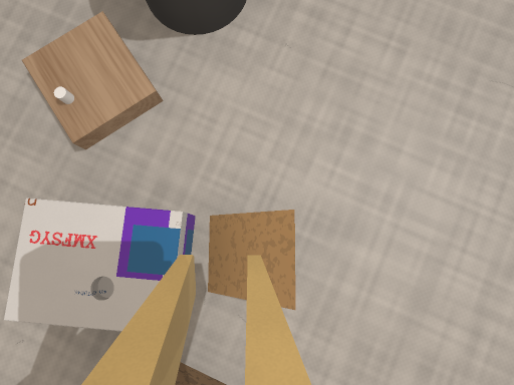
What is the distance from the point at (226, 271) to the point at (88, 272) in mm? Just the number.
67
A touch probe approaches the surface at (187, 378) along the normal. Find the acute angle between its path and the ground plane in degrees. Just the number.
0
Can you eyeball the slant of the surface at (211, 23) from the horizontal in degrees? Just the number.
90
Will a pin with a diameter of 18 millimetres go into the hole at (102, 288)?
no
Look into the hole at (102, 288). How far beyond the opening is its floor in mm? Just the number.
7
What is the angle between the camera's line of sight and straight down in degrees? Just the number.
8
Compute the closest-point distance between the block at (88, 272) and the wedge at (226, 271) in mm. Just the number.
8
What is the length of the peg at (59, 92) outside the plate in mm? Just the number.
8
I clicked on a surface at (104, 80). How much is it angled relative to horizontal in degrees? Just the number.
0
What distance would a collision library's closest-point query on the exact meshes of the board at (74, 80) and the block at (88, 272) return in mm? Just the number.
34
